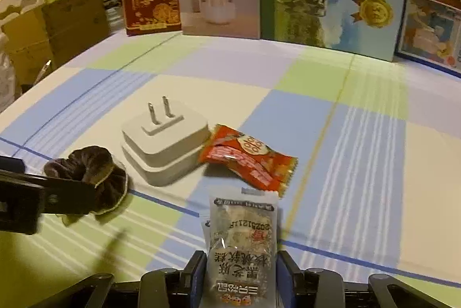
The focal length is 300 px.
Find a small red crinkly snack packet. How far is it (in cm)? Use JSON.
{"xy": [268, 170], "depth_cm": 20.9}
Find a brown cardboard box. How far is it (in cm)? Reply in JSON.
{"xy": [54, 32], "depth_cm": 81.1}
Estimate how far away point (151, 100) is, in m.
0.301
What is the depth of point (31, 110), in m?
0.316
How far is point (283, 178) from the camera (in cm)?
21.2
